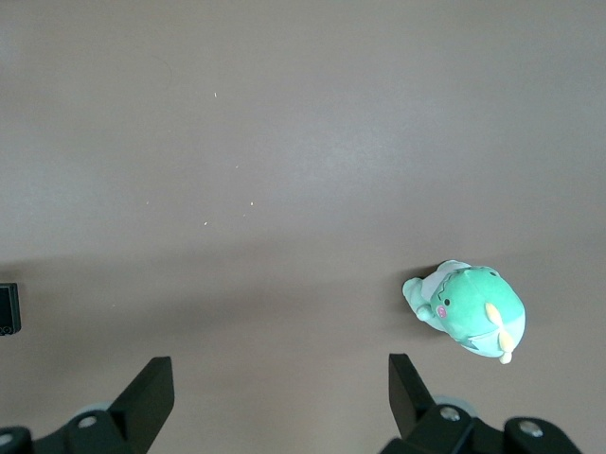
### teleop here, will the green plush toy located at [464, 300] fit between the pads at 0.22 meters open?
Yes.

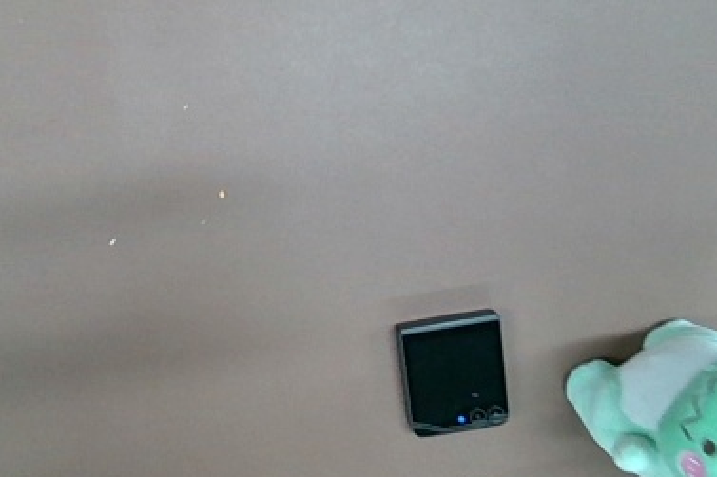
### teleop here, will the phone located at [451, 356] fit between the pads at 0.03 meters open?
No.

